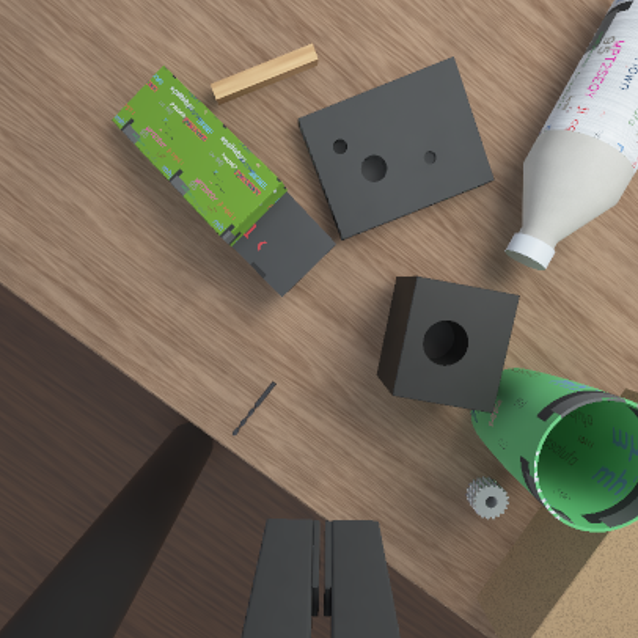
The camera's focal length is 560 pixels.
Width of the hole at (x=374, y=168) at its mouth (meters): 0.02
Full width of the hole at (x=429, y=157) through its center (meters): 0.01
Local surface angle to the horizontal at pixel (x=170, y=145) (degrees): 21
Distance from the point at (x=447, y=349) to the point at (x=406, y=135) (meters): 0.15
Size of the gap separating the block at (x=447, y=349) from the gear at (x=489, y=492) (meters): 0.07
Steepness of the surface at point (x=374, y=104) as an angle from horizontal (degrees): 0
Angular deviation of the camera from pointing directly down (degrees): 4
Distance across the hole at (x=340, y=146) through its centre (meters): 0.01
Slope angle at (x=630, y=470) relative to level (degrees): 89
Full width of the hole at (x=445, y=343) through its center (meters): 0.03
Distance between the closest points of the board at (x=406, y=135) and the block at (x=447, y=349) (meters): 0.04
